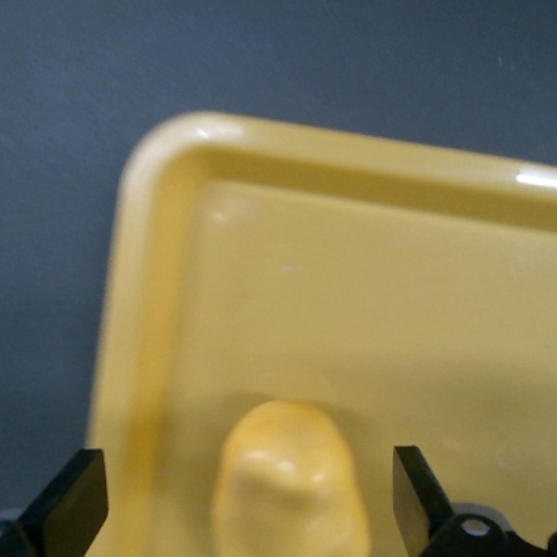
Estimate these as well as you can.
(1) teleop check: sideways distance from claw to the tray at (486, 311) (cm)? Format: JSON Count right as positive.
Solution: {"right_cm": 10.7}
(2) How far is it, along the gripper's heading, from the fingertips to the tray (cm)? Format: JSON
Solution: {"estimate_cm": 8.0}
